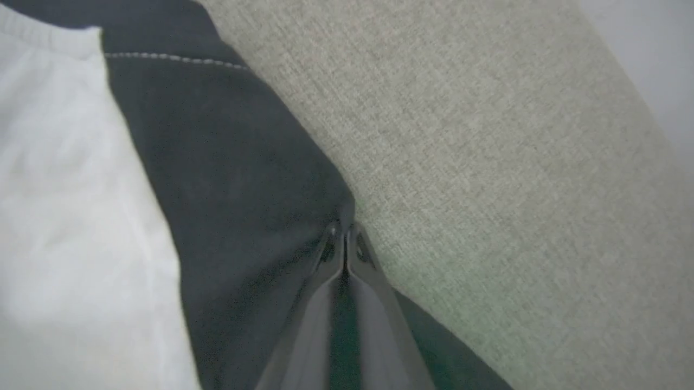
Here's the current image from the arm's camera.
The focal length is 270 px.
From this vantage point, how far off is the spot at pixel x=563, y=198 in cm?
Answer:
~11.2 centimeters
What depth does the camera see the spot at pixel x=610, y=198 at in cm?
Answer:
~11.6 centimeters
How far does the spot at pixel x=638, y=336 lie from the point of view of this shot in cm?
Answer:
~11.7 centimeters
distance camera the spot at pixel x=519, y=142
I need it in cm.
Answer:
~11.0 centimeters
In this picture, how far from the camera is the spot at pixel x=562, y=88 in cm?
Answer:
~11.4 centimeters
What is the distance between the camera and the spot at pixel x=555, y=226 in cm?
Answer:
~11.1 centimeters
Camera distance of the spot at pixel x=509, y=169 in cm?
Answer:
~11.0 centimeters
